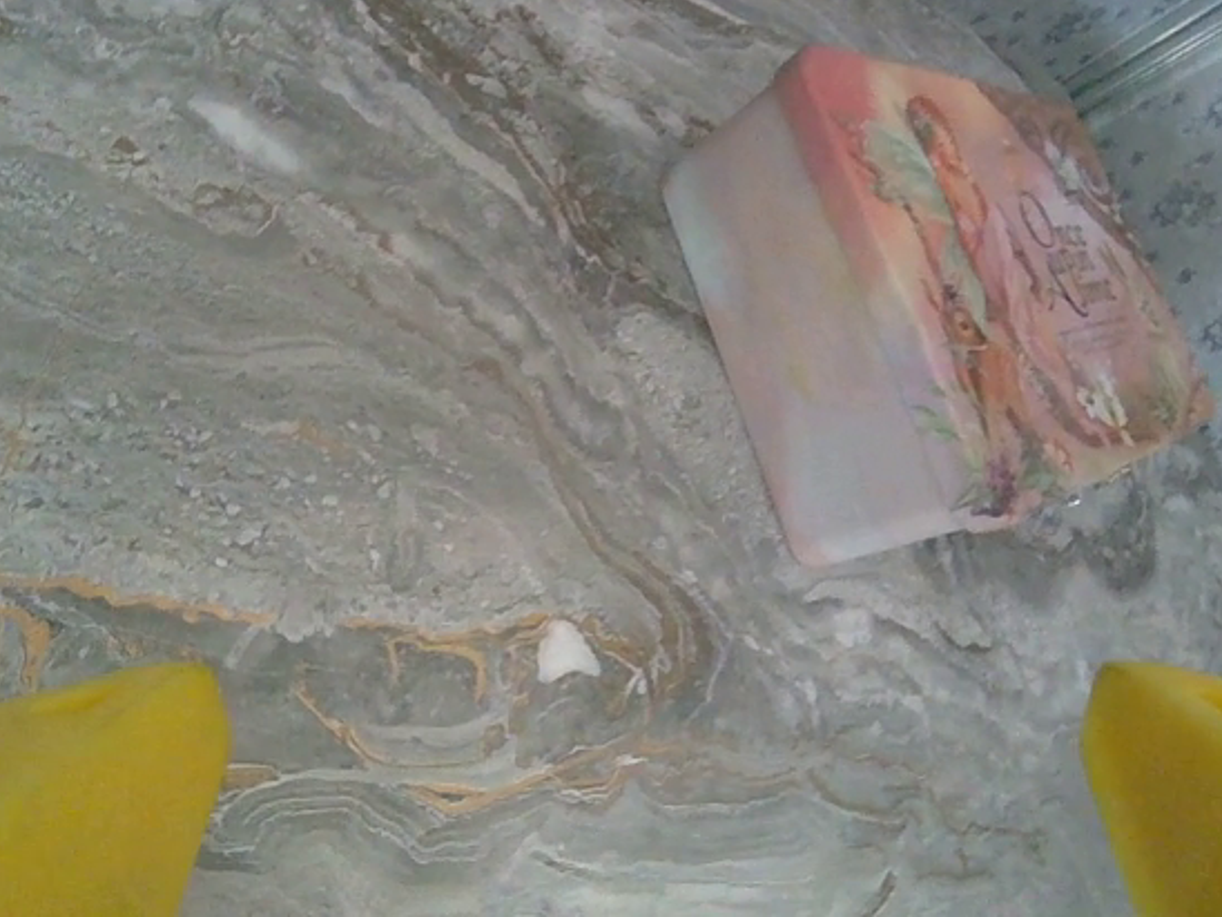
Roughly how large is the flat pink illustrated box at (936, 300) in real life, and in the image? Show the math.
Actual size: about 17.8 cm
Endpoints: (845, 49), (1017, 523)
Size in the image = sqrt((1017 - 845)^2 + (523 - 49)^2) = 504 px
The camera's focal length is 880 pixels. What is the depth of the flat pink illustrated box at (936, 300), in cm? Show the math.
Depth = focal length * actual size / size in the image = 880 * 17.8 / 504 = 31.1 cm
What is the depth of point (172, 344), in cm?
22.3
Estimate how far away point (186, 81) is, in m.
0.250
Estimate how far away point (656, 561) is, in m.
0.294
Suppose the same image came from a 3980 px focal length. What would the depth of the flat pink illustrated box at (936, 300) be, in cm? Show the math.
Depth = focal length * actual size / size in the image = 3980 * 17.8 / 504 = 140.6 cm
